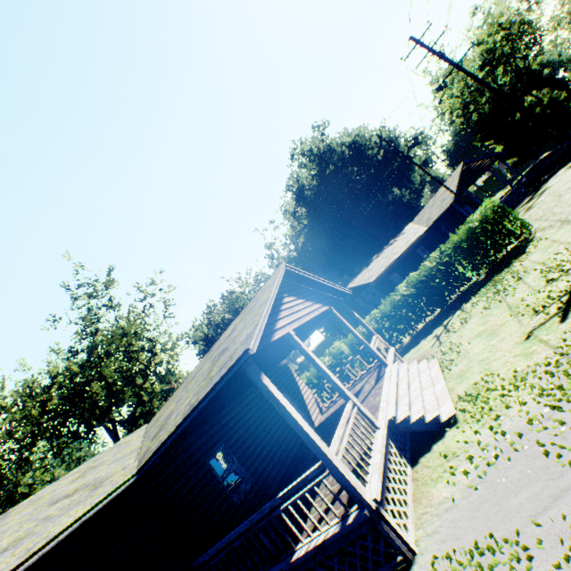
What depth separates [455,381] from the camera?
8758mm

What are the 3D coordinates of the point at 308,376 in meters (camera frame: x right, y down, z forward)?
(1.61, 6.48, 20.23)

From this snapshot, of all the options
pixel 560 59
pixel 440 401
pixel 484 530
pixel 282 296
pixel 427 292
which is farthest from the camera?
pixel 560 59

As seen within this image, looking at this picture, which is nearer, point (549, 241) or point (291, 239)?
point (549, 241)

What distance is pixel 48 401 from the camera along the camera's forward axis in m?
29.9

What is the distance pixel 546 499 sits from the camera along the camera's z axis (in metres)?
3.94

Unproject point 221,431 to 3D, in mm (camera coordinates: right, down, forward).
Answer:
(-2301, 5261, 10297)

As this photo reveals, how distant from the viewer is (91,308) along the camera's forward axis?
32719 millimetres

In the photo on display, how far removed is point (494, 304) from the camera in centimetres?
1127

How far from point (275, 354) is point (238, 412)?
10.7 feet

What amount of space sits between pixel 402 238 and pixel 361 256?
9.83m

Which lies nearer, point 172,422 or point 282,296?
point 172,422

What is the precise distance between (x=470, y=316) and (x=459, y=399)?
236 inches

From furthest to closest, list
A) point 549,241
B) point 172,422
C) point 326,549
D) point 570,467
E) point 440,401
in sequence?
point 549,241 → point 440,401 → point 172,422 → point 326,549 → point 570,467

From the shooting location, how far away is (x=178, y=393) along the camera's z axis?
36.2ft

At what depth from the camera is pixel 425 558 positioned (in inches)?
185

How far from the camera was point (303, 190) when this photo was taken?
5794cm

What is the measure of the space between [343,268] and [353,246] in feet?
21.7

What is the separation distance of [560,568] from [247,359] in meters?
4.73

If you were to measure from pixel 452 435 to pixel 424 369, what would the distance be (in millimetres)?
3944

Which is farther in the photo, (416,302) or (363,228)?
(363,228)

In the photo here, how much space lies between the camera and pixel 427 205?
35250 mm

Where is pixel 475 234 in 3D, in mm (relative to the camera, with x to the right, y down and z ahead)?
(10526, -2848, 15852)
